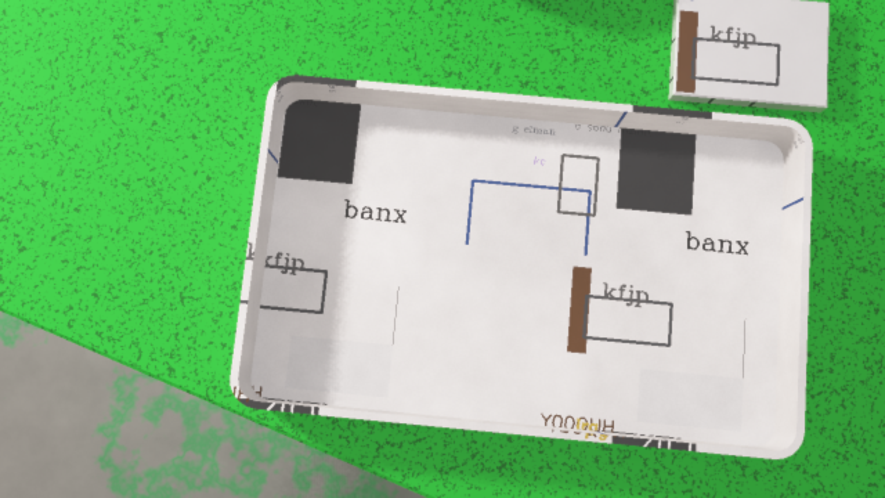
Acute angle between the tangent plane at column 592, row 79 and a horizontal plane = 0 degrees
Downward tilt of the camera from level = 81 degrees
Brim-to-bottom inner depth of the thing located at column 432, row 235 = 2.6cm
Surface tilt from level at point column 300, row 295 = 0 degrees
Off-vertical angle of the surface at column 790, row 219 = 0 degrees
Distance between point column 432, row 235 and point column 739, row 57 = 18.4cm
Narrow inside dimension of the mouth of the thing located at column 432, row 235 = 15.5cm
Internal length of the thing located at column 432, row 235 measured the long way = 26.0cm
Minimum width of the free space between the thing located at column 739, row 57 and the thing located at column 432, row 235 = 1.5cm
